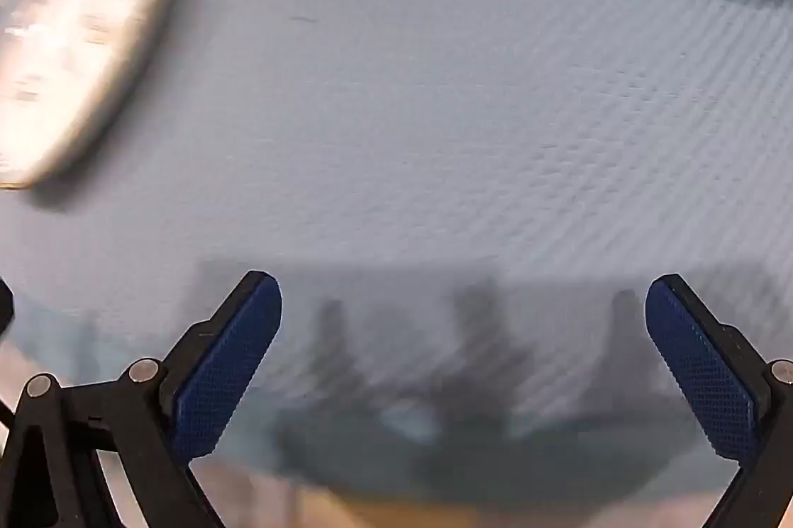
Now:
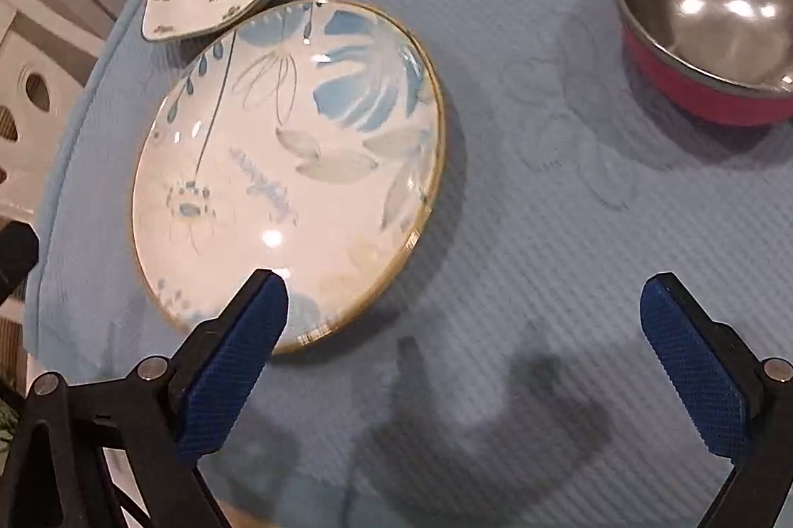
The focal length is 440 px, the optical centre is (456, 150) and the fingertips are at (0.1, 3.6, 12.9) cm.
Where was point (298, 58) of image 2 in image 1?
out of view
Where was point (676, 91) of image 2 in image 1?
out of view
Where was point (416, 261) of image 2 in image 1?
[131, 113]
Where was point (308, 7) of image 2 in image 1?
out of view
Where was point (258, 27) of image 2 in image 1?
out of view
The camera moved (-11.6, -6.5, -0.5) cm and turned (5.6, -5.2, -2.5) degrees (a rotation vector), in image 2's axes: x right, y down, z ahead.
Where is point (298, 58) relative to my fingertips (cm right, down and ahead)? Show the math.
Same point in image 1: out of view, so can't triangulate
Depth ≈ 24.3 cm
Right of the camera ≈ -9.2 cm
Down from the camera ≈ -5.4 cm
Offset = (right, down, depth) - fingertips = (-9.2, -5.4, 24.3) - (0.1, 3.6, 12.9) = (-9.3, -9.0, 11.4) cm
Between the fingers? no
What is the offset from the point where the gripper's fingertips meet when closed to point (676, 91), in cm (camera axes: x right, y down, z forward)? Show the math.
Same point in image 1: out of view, so can't triangulate
Depth ≈ 16.6 cm
Right of the camera ≈ 9.2 cm
Down from the camera ≈ -2.5 cm
Offset = (right, down, depth) - fingertips = (9.2, -2.5, 16.6) - (0.1, 3.6, 12.9) = (9.1, -6.1, 3.7) cm
Between the fingers? no
